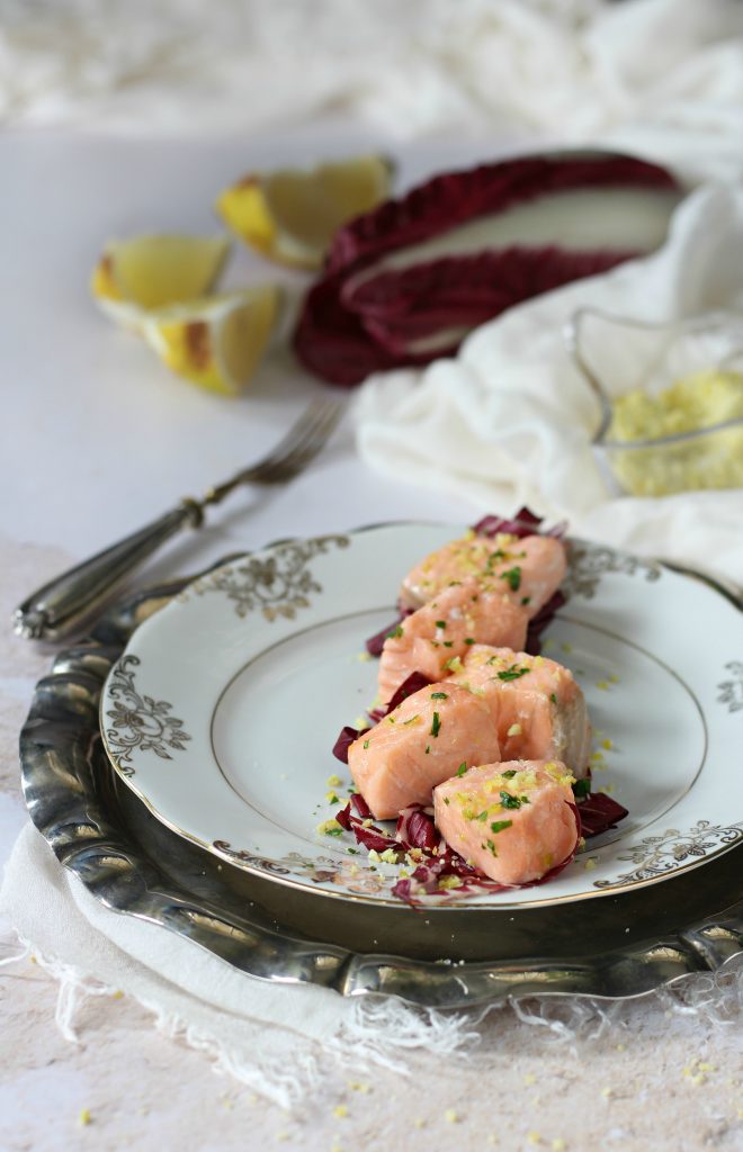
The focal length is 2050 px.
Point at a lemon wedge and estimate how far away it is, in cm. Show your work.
Position in the image: (303, 206)
Edges: (230, 227), (388, 179)
Size in pixels = √((388 − 230)² + (227 − 179)²) = 165 px
Physical size ≈ 7.8 cm
Depth = focal length × physical size ÷ size in pixels = 2050 × 7.8 ÷ 165 = 96.9 cm
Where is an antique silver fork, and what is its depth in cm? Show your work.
Position in the image: (142, 543)
Edges: (17, 631), (342, 411)
Size in pixels = √((342 − 17)² + (631 − 411)²) = 392 px
Physical size ≈ 13.2 cm
Depth = focal length × physical size ÷ size in pixels = 2050 × 13.2 ÷ 392 = 69.0 cm
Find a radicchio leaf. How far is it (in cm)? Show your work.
Position in the image: (456, 284)
Edges: (297, 345), (646, 162)
Size in pixels = √((646 − 297)² + (345 − 162)²) = 394 px
Physical size ≈ 16.2 cm
Depth = focal length × physical size ÷ size in pixels = 2050 × 16.2 ÷ 394 = 84.3 cm
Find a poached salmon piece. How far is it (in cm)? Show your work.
Position in the image: (492, 568)
Edges: (405, 576), (565, 563)
Size in pixels = √((565 − 405)² + (576 − 563)²) = 161 px
Physical size ≈ 4.9 cm
Depth = focal length × physical size ÷ size in pixels = 2050 × 4.9 ÷ 161 = 62.4 cm
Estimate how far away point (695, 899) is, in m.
0.53
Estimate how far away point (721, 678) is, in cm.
61.2
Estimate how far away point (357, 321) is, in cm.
85.2
